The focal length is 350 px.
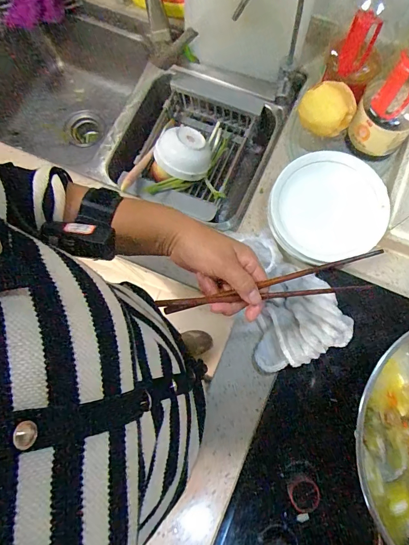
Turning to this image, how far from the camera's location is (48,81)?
96.2 centimetres

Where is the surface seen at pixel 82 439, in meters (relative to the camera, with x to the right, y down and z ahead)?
(-0.076, 0.104, 0.225)

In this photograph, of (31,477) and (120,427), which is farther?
(120,427)

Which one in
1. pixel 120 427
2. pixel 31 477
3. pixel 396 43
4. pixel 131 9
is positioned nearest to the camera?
pixel 31 477

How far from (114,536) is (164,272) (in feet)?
1.423

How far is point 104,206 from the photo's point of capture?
1.248 feet

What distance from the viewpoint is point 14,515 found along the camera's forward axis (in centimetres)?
19.3

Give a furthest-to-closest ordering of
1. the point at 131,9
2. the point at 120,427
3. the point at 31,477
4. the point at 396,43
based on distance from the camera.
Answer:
the point at 131,9, the point at 396,43, the point at 120,427, the point at 31,477

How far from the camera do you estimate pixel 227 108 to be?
77.3 centimetres

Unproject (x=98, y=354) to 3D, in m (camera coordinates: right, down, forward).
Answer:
(-0.072, 0.056, 0.245)

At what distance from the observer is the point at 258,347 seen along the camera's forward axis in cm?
56.5

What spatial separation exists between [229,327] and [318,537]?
322 mm

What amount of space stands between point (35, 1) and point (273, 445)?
1.048 m

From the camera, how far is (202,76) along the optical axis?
75.8 cm

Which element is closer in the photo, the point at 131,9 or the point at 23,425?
the point at 23,425

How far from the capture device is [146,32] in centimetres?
76.7

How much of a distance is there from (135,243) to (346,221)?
370mm

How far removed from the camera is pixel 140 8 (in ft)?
2.453

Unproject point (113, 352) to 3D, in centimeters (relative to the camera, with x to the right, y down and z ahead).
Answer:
(-6.5, 5.7, 25.6)

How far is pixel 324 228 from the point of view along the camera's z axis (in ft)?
1.880

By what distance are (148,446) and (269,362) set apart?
0.939 feet

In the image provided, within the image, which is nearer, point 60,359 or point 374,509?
point 60,359

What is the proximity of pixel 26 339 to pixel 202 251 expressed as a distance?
195 mm
